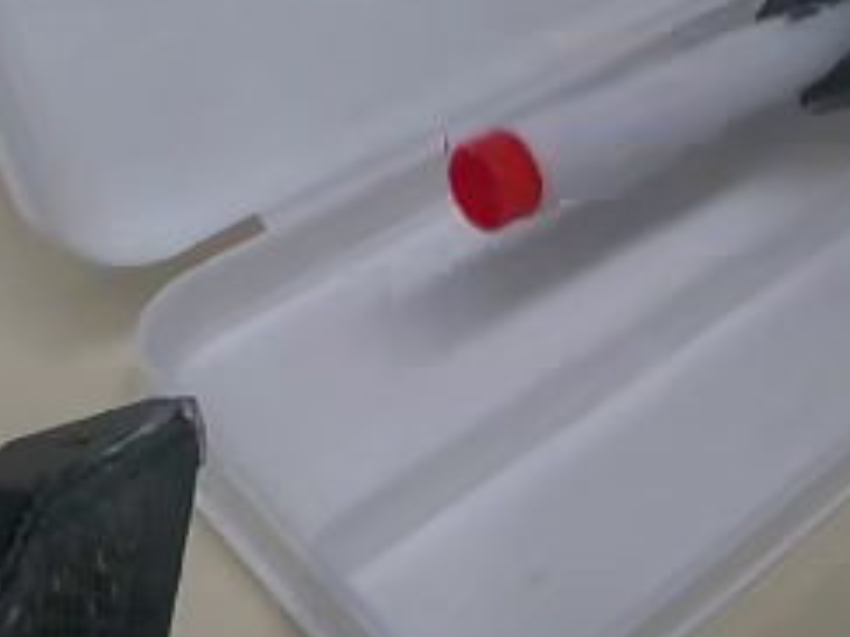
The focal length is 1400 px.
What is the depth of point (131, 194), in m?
0.208
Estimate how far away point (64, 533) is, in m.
0.076
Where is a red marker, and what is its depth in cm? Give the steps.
Position in the image: (585, 145)
Edges: (687, 49), (721, 133)
Size in the image = sqrt((721 - 687)^2 + (133 - 49)^2) = 91 px
Real size: about 1.5 cm
Depth = focal length * real size / size in the image = 1400 * 1.5 / 91 = 23.1 cm
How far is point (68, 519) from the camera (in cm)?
7.7
